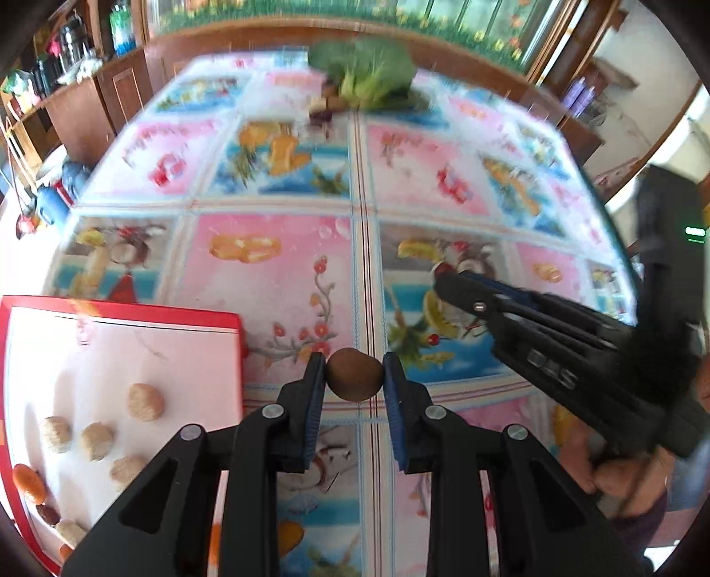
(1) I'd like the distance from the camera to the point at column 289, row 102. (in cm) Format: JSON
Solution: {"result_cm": 26.1}
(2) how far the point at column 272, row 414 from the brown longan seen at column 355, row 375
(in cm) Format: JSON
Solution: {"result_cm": 4.3}
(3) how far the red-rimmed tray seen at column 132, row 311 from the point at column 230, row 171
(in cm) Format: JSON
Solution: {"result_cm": 14.4}
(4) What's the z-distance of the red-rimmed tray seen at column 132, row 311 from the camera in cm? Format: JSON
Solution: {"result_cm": 11.7}
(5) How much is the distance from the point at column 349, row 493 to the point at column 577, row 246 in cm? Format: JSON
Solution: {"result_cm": 36.4}
